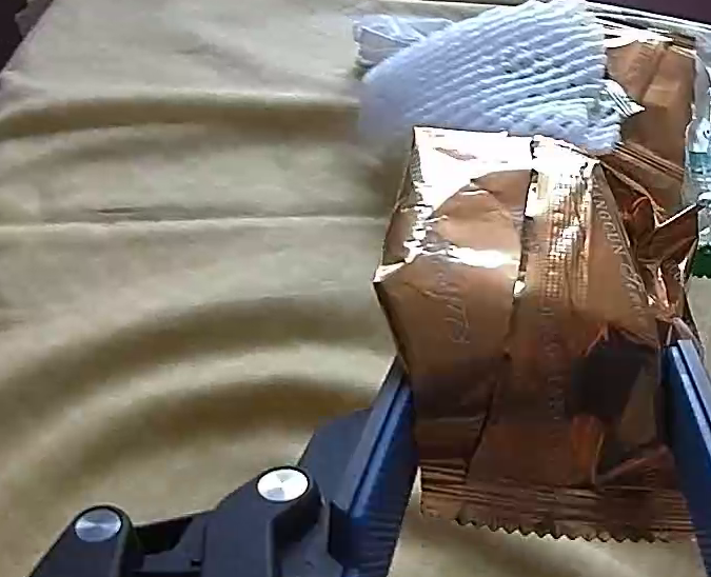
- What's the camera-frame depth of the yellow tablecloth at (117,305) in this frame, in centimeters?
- approx. 20.5 centimeters
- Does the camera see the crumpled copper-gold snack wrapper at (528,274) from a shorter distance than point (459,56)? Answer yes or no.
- yes
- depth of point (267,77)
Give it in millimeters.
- approx. 324 millimeters
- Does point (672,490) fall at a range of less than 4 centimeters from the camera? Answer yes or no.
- no
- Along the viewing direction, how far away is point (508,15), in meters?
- approx. 0.273 meters
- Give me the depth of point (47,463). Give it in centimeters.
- approx. 16.4 centimeters
